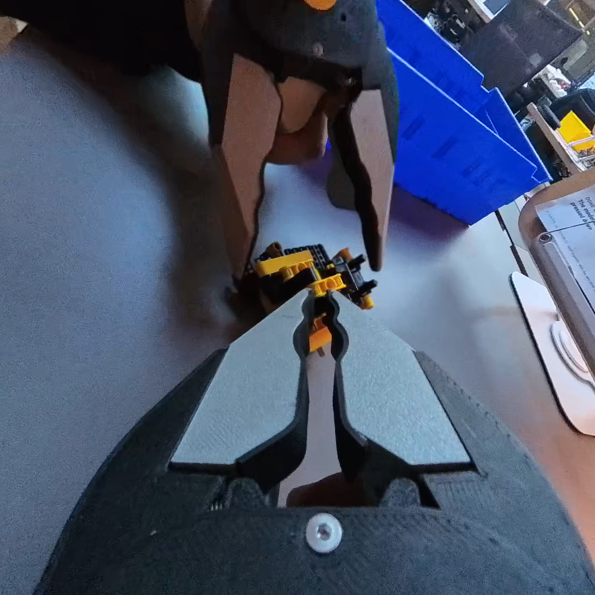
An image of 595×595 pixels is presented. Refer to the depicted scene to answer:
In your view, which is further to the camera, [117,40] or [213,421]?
[117,40]

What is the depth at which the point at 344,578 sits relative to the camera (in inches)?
1.61

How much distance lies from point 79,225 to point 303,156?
0.140m

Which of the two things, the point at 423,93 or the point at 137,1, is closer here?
the point at 137,1

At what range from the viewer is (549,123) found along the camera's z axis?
1.852m

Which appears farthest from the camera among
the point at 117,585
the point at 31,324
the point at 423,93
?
the point at 423,93

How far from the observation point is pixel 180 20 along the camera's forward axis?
22.6 cm

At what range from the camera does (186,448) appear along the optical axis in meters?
0.067

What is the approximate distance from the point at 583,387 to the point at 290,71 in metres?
0.468

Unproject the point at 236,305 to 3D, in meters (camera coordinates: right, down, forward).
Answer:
(-0.038, 0.006, 0.197)

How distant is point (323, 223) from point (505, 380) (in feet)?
0.787

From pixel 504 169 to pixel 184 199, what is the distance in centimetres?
35.0

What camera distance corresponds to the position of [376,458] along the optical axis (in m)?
0.063

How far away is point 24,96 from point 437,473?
286 millimetres

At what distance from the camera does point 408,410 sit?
0.072m

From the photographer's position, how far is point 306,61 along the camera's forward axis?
165mm

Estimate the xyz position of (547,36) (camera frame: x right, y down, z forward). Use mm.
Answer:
(973, -1004, 1204)

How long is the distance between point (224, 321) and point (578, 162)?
2253 mm

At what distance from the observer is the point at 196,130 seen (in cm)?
26.5

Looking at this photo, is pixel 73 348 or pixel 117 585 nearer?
pixel 117 585

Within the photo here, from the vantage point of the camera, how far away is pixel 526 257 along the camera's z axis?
48.9 cm

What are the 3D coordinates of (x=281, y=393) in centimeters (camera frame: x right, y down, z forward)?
(-0.4, 2.6, 7.9)

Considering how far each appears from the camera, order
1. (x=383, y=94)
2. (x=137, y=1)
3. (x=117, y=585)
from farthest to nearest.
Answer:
(x=137, y=1)
(x=383, y=94)
(x=117, y=585)
